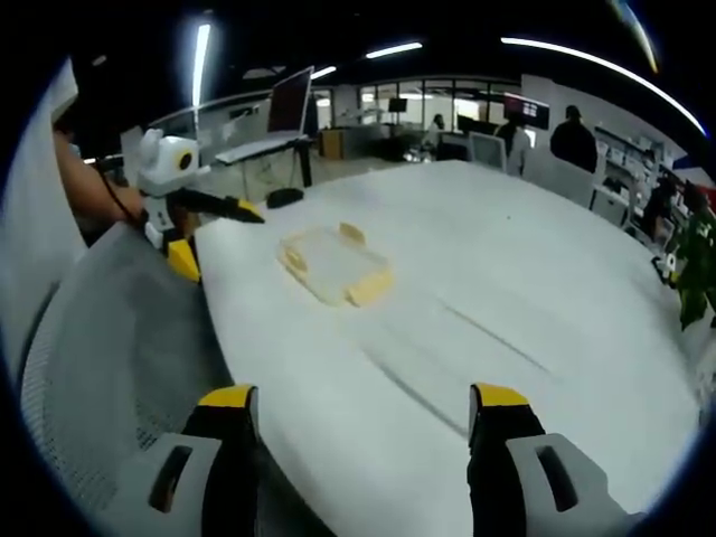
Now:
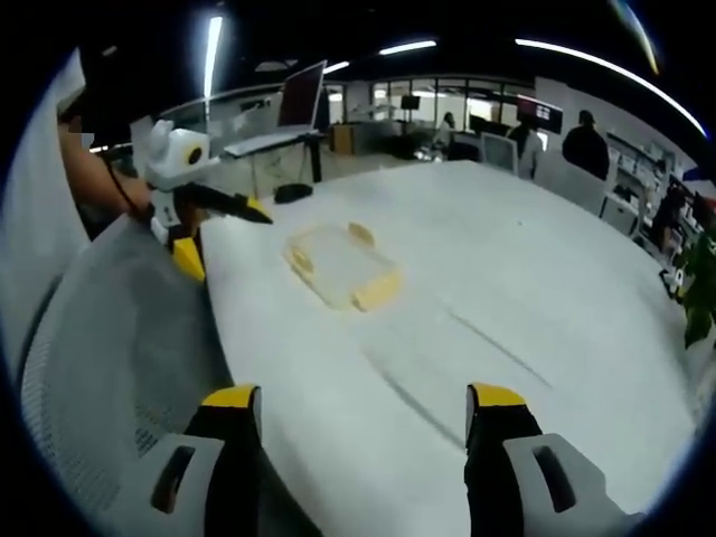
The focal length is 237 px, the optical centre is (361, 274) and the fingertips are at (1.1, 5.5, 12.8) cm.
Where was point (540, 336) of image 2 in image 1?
[536, 326]
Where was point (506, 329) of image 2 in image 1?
[501, 320]
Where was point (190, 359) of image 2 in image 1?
[189, 360]
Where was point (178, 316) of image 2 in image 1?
[175, 319]
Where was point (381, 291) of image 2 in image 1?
[374, 287]
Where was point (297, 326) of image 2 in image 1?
[292, 323]
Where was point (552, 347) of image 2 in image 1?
[548, 336]
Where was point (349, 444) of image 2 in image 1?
[349, 437]
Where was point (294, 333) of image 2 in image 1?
[290, 330]
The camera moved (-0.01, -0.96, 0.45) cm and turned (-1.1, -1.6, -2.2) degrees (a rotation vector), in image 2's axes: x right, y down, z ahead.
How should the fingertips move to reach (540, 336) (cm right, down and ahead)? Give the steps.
In image 1: (536, 326)
Lens distortion: too large to triangulate
Depth by eye ~ 21.6 cm
Right of the camera ~ 21.4 cm
Down from the camera ~ 7.3 cm
From the fingertips = (right, down, depth) - fingertips = (21.4, 7.3, 21.6) - (1.1, 5.5, 12.8) = (20.3, 1.8, 8.8) cm
Between the fingers? no
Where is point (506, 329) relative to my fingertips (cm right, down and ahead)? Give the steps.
In image 1: (501, 320)
Lens distortion: too large to triangulate
Depth by eye ~ 23.0 cm
Right of the camera ~ 16.6 cm
Down from the camera ~ 6.3 cm
From the fingertips = (right, down, depth) - fingertips = (16.6, 6.3, 23.0) - (1.1, 5.5, 12.8) = (15.5, 0.8, 10.2) cm
Between the fingers? no
